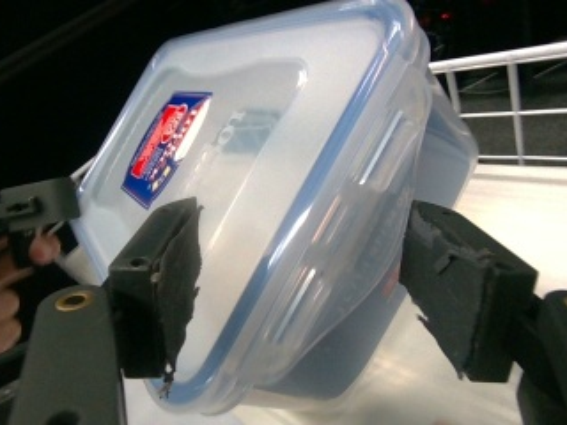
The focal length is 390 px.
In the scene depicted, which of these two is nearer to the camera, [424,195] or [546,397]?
[546,397]

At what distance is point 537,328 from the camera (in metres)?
0.07

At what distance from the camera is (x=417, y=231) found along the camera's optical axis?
0.10 metres

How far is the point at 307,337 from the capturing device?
4.47 inches

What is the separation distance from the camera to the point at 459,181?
179 mm

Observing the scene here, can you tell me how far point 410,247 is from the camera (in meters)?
0.10

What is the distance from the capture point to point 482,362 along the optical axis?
77 millimetres

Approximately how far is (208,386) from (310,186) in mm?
57

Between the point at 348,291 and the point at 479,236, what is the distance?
0.170ft

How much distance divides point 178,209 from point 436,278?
63 mm

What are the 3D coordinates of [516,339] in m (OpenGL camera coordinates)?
(0.043, -0.023, -0.073)

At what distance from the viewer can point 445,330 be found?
8.6 centimetres

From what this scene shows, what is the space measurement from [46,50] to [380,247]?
2.502ft

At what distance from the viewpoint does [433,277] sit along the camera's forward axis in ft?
0.29

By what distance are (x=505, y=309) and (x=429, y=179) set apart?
4.09 inches

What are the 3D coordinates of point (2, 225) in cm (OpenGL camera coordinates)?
(-15.2, -0.7, -20.0)

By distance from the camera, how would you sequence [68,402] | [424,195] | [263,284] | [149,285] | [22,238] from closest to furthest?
[68,402] → [149,285] → [263,284] → [424,195] → [22,238]

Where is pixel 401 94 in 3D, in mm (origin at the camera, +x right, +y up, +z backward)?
(34, 34, -114)

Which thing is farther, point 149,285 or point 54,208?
point 54,208

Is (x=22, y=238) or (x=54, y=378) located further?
(x=22, y=238)

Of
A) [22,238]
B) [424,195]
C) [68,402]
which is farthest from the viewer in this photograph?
[22,238]

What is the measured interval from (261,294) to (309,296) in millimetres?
16

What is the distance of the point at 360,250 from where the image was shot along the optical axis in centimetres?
12.1
